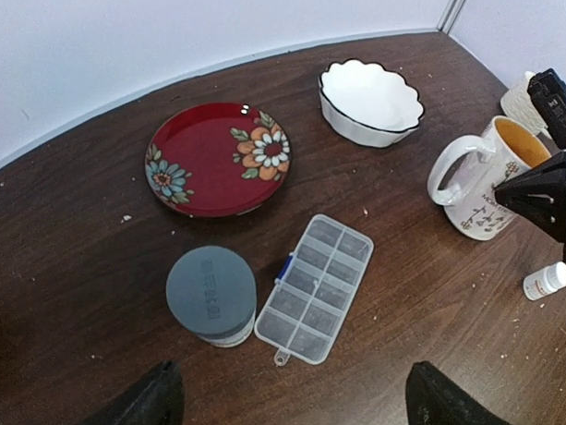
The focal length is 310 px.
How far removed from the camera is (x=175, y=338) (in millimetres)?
246

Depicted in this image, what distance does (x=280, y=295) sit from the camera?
25.6cm

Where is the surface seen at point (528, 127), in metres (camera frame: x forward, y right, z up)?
(0.429, 0.444, 0.159)

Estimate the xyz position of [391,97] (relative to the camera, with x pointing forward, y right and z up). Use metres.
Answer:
(0.397, 0.151, 0.162)

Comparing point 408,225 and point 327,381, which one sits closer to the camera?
point 327,381

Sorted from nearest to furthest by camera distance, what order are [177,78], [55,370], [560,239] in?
[560,239]
[55,370]
[177,78]

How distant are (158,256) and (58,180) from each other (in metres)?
0.172

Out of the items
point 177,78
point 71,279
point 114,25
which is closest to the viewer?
point 71,279

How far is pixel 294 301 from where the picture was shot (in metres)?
0.254

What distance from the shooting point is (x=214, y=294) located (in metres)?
0.164

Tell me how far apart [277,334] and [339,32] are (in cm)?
52.0

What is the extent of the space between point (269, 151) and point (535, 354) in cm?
40.2

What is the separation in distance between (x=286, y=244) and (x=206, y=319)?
152 millimetres

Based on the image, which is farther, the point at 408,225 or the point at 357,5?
the point at 357,5

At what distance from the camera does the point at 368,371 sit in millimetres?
247

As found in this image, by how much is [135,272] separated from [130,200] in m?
0.081

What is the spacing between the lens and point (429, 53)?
1.711 feet

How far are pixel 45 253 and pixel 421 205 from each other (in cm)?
42.4

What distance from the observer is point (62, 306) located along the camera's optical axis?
242 millimetres

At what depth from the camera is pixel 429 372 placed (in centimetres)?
7.8

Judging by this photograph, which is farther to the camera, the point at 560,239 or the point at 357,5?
the point at 357,5

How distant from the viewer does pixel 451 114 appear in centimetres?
43.0

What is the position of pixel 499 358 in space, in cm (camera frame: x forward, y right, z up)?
(25.7, 23.6, -15.8)
